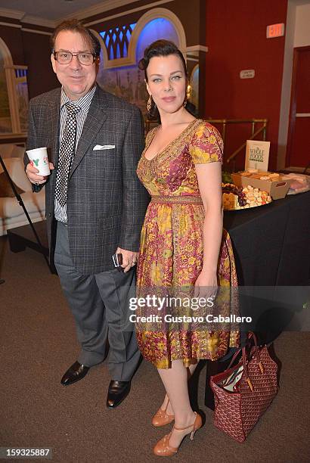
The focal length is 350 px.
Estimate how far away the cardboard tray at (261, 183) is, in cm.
221.5
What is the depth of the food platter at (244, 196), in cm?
206.6
